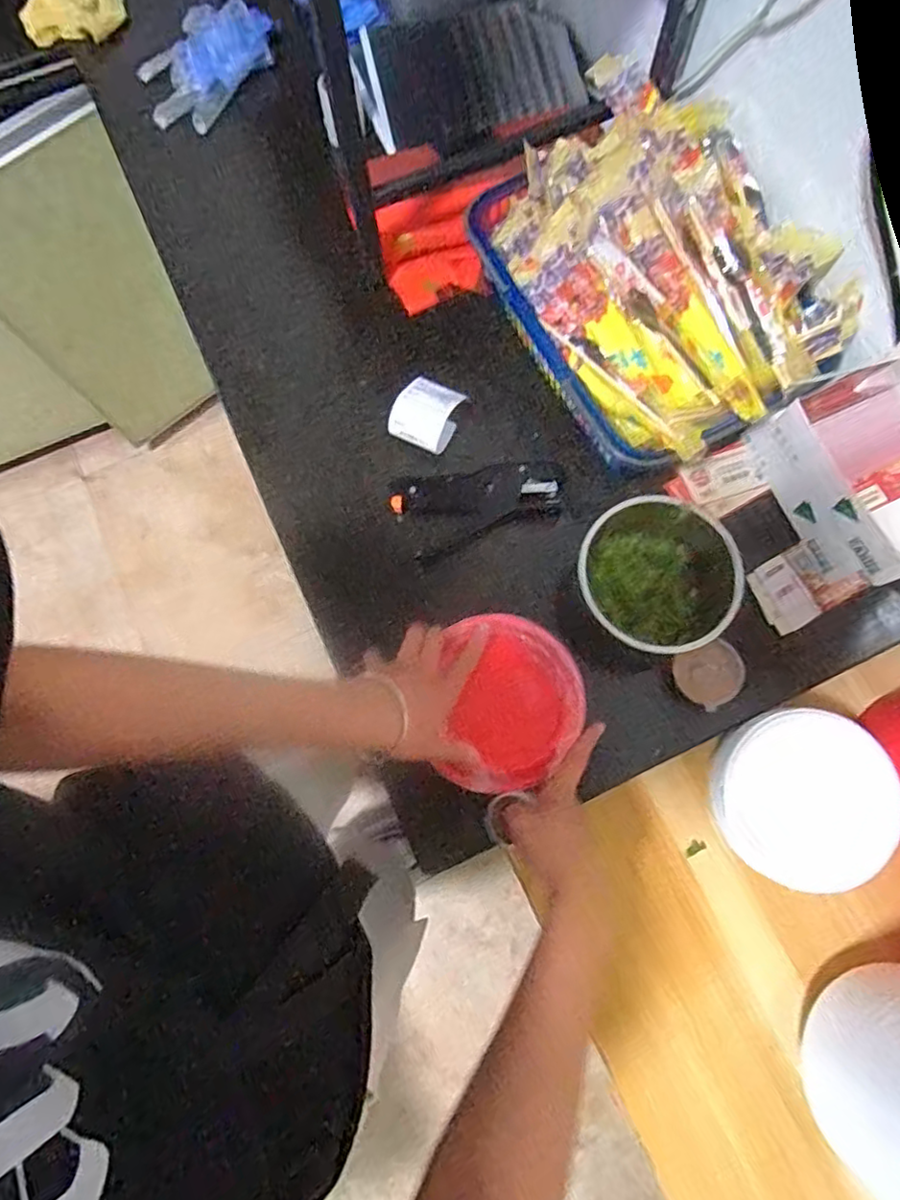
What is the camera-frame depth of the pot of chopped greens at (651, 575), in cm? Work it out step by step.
Edge pixels: (575, 574), (745, 574)
Real span parallel to the image plane ≈ 16.1 cm
Span in pixels = 745 - 575 = 170 px
Focal length ≈ 620 px
Depth = focal length * real span / span in pixels = 620 * 16.1 / 170 = 58.7 cm
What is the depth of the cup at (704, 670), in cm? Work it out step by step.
Edge pixels: (676, 688), (743, 661)
Real span parallel to the image plane ≈ 6.9 cm
Span in pixels = sqrt((743 - 676)^2 + (688 - 661)^2) = 72 px
Depth = focal length * real span / span in pixels = 620 * 6.9 / 72 = 59.4 cm
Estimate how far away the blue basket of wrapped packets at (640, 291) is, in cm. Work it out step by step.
Edge pixels: (589, 68), (820, 376)
Real span parallel to the image plane ≈ 37.9 cm
Span in pixels = sqrt((820 - 589)^2 + (376 - 68)^2) = 385 px
Depth = focal length * real span / span in pixels = 620 * 37.9 / 385 = 61.0 cm
